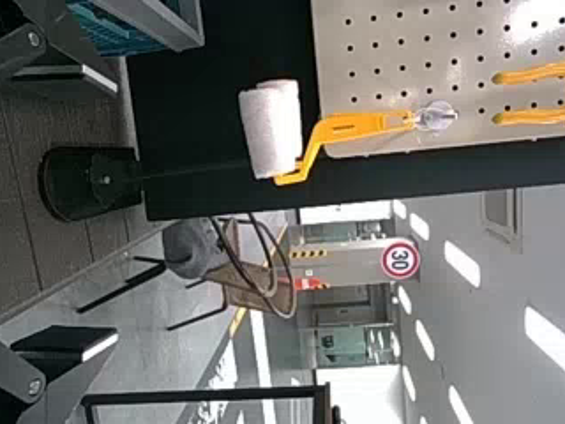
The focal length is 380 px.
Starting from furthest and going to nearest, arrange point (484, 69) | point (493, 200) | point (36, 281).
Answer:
point (493, 200) > point (484, 69) > point (36, 281)

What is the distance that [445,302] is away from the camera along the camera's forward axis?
3950 mm

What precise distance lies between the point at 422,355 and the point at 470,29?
4.925 meters

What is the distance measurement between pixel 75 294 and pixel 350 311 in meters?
5.329

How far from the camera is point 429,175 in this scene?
0.491 metres

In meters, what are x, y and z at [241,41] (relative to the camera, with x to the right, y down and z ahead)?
(-0.054, -0.221, 0.495)

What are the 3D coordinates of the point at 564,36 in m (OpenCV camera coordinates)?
(0.311, -0.195, 0.413)

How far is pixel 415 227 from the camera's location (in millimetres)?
4889

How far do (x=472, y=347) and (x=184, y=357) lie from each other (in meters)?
2.468

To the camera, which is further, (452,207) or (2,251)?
(452,207)

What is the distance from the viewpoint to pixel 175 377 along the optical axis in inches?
96.06

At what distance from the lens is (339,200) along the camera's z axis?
0.509 m

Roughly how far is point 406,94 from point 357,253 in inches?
174.58

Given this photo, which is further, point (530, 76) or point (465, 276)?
point (465, 276)

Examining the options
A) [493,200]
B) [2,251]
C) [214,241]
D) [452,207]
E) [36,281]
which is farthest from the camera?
[452,207]

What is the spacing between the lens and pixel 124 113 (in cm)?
53.0

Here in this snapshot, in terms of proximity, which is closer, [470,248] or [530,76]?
[530,76]

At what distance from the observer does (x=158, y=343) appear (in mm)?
2250

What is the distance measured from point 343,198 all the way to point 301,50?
7.81 inches

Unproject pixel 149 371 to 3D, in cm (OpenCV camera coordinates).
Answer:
(-73.3, 88.1, 212.0)

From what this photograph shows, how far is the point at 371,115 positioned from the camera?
370 millimetres

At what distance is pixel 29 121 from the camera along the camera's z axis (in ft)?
1.161

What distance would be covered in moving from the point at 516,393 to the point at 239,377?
7.486ft
